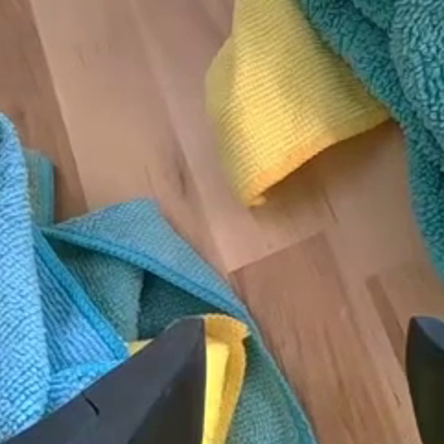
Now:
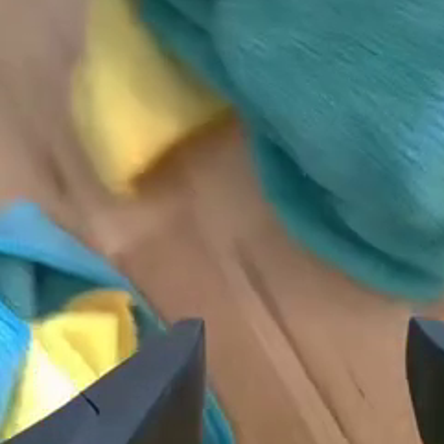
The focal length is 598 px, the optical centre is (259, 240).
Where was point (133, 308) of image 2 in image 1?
[246, 341]
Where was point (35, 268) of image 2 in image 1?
[144, 276]
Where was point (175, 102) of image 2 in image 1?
[326, 105]
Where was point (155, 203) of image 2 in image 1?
[286, 219]
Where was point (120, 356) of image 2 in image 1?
[224, 393]
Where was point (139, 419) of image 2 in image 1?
on the gripper
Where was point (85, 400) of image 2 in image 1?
on the gripper
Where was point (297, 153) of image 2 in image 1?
out of view
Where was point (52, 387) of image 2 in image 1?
hidden
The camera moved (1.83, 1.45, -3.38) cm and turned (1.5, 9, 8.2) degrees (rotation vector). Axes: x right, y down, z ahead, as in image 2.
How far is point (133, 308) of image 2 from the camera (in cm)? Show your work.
In image 1: (246, 341)
Lens distortion: small
With the camera's turn undone = (246, 341) rotated by (-1.5, -9, -8.2) degrees = (167, 366)
Shift in y = 366 - 308 = 58 px
Pixels from centre = 366 - 240 = 126 px
Depth = (focal length × move down - pixels from centre × move ahead) / shift = (598 × 1.45 - 126 × (-3.38)) / 58 = (867.1 - (-425.88)) / 58 = 1292.98 / 58 = 22.3 cm
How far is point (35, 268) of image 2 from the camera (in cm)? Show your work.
In image 1: (144, 276)
Lens distortion: small
With the camera's turn undone = (144, 276) rotated by (-1.5, -9, -8.2) degrees = (51, 317)
Shift in y = 317 - 268 = 49 px
Pixels from centre = 317 - 240 = 77 px
Depth = (focal length × move down - pixels from centre × move ahead) / shift = (598 × 1.45 - 77 × (-3.38)) / 49 = (867.1 - (-260.26)) / 49 = 1127.36 / 49 = 23.0 cm
